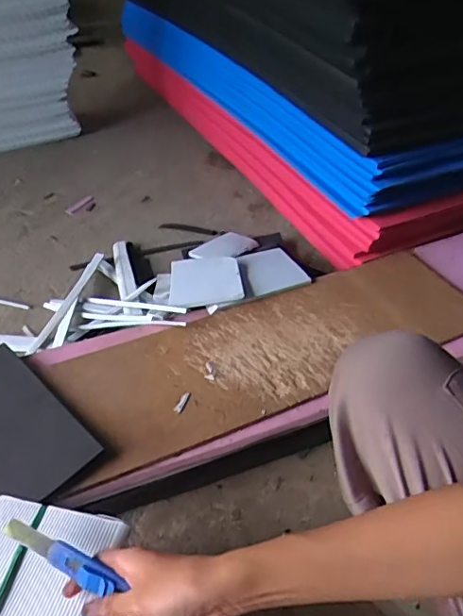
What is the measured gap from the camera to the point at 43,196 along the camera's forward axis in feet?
4.250

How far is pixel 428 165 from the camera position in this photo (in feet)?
3.068

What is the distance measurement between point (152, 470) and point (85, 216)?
0.763m

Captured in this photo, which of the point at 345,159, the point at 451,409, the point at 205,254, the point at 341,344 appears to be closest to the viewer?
the point at 451,409

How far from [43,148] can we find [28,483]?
1.107 metres

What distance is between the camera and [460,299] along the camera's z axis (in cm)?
87.7

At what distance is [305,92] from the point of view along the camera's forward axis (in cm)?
100.0

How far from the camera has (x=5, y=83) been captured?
1340mm

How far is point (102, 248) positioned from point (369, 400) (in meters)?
0.862

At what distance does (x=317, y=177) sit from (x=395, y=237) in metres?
0.199

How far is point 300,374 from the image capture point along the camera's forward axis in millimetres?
780

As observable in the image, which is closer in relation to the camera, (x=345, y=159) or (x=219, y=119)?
(x=345, y=159)

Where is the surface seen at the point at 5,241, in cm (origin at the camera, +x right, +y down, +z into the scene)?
(-50.9, -15.2, 118.2)

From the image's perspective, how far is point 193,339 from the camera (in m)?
0.840

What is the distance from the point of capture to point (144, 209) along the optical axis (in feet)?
4.166

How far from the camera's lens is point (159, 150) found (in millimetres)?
1519

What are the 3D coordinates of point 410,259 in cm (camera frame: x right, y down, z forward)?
(32.6, -8.8, 94.6)

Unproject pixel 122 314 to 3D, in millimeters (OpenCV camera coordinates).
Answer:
(-192, 11, 925)

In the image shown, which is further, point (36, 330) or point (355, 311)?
point (36, 330)

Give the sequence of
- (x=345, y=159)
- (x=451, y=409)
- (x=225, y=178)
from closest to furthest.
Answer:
(x=451, y=409) → (x=345, y=159) → (x=225, y=178)

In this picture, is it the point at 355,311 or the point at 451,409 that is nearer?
the point at 451,409

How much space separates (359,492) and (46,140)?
4.567 ft

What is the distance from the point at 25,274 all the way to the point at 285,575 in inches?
35.15
